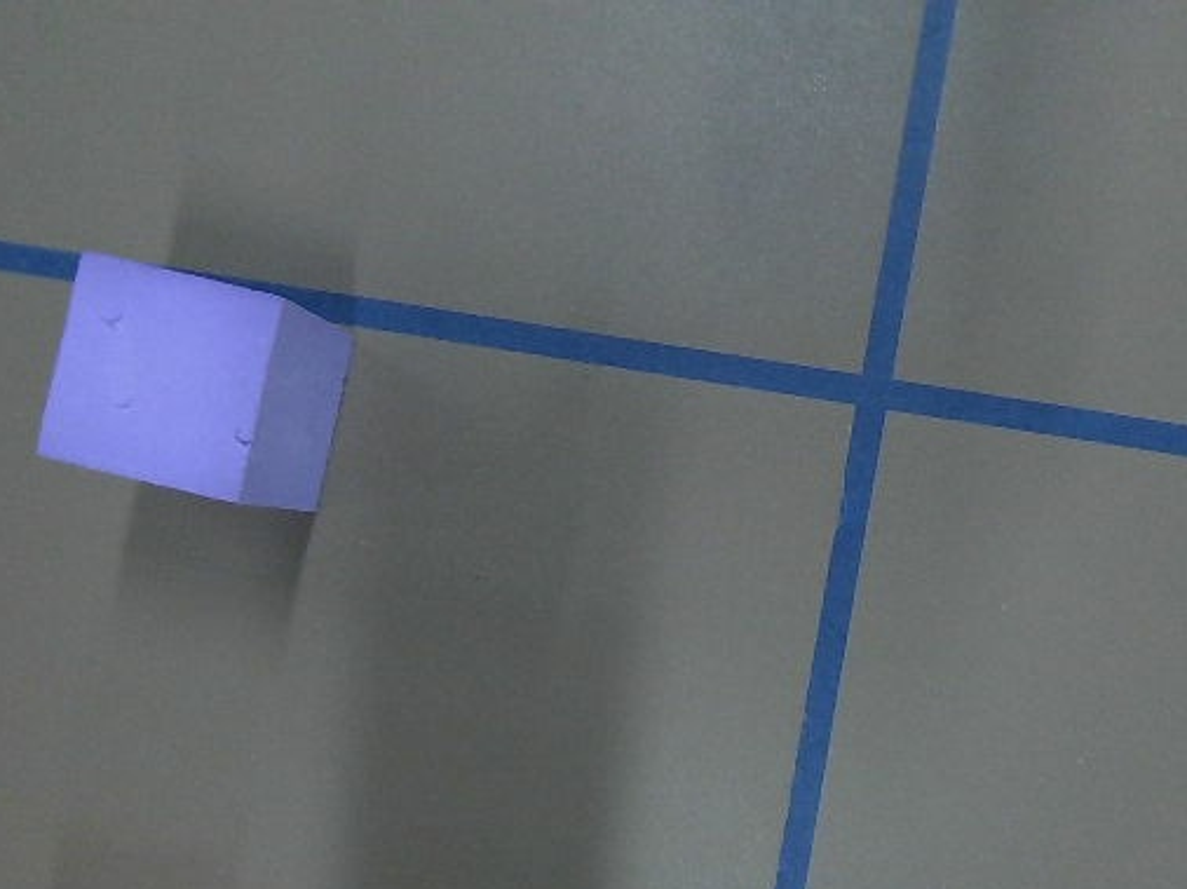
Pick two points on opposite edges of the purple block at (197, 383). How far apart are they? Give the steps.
True size ≈ 5.9 cm
Edges: (174, 486), (221, 283)
Size in pixels = sqrt((221 - 174)^2 + (486 - 283)^2) = 208 px
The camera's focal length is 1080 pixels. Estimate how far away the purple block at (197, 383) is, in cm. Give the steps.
Depth = focal length * true size / size in pixels = 1080 * 5.9 / 208 = 30.6 cm
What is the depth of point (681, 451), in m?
0.357
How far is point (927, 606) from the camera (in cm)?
35.4
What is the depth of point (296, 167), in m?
0.363
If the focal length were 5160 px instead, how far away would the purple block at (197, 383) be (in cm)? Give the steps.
Depth = focal length * true size / size in pixels = 5160 * 5.9 / 208 = 146.4 cm
